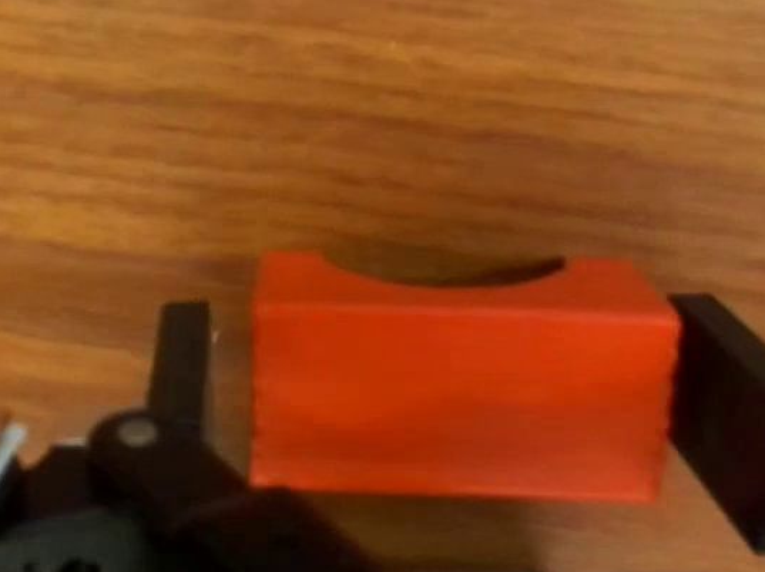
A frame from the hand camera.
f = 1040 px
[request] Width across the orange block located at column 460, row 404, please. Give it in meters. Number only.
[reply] 0.031
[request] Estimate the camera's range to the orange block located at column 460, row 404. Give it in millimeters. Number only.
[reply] 150
